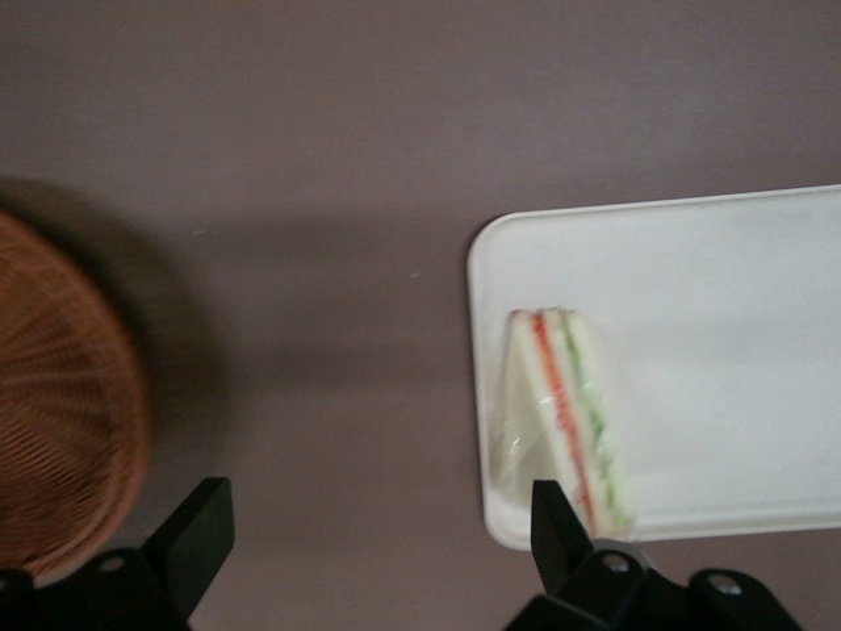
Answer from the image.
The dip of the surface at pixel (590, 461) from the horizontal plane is 43°.
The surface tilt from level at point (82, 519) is 58°.
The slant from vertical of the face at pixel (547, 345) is 43°.
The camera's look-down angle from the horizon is 74°.
